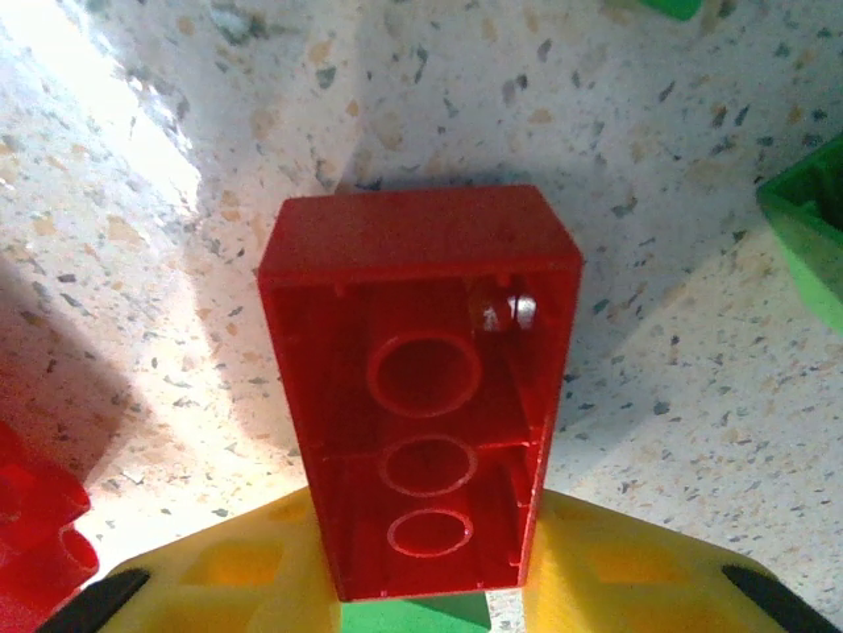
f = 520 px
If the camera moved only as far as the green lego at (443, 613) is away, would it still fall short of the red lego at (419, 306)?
no
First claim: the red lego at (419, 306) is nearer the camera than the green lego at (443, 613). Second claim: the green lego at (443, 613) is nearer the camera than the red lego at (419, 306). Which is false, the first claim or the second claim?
the second claim
